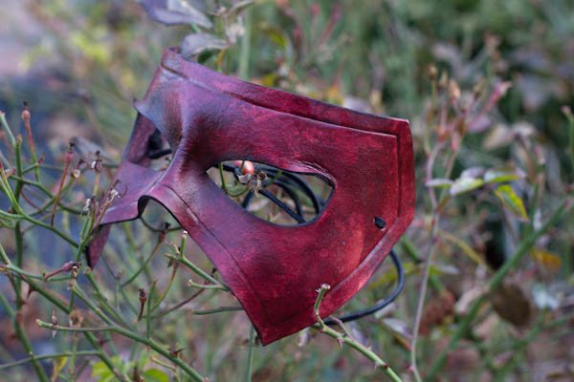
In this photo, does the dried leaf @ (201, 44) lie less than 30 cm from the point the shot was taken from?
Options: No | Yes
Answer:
No
